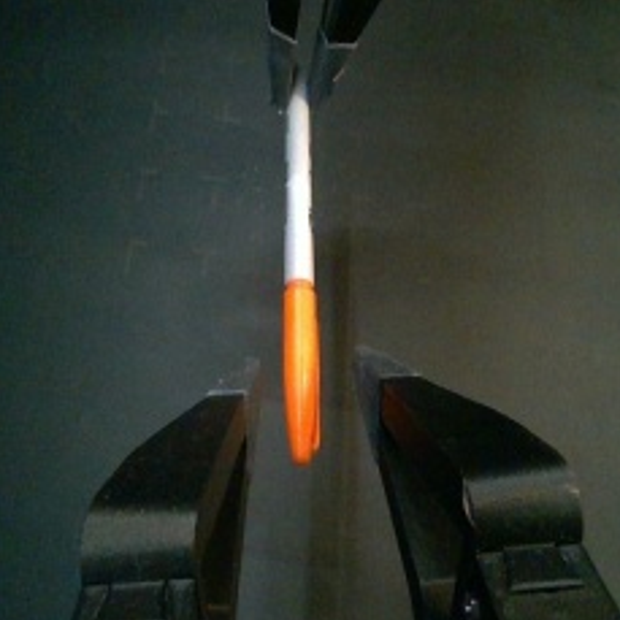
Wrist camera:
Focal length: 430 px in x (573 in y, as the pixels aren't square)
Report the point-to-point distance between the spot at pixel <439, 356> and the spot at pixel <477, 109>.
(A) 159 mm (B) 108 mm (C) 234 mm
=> (A) 159 mm
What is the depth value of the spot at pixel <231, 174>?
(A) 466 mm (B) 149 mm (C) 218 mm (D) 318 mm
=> (D) 318 mm
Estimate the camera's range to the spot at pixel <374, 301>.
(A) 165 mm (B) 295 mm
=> (B) 295 mm
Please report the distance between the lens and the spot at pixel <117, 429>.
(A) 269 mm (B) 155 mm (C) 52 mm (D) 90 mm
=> (A) 269 mm
